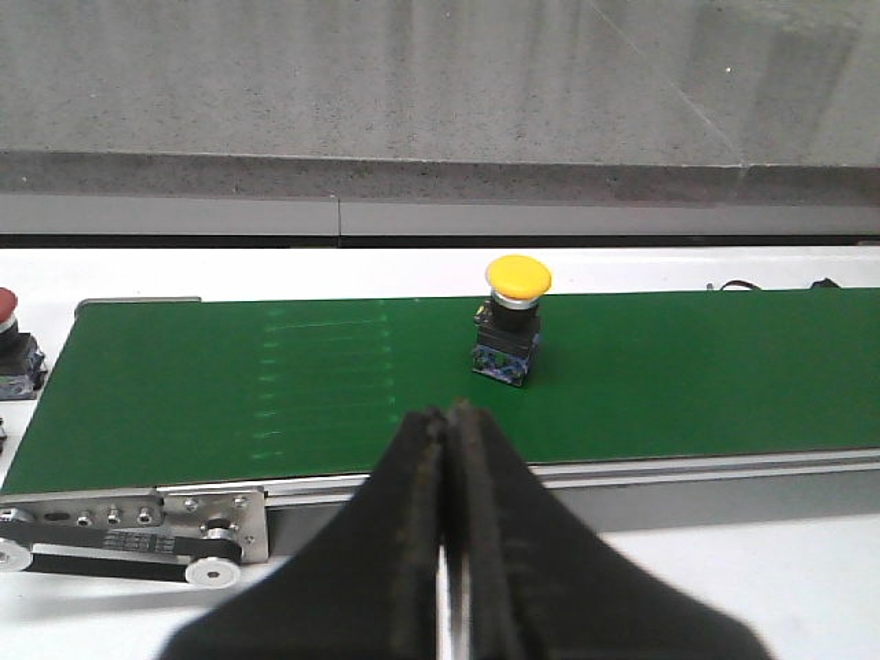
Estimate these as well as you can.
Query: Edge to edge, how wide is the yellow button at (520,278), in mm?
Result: 36 millimetres
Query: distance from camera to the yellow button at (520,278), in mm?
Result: 378 millimetres
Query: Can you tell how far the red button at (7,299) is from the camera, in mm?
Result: 438 millimetres
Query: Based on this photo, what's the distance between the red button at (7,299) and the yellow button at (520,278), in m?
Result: 0.330 metres
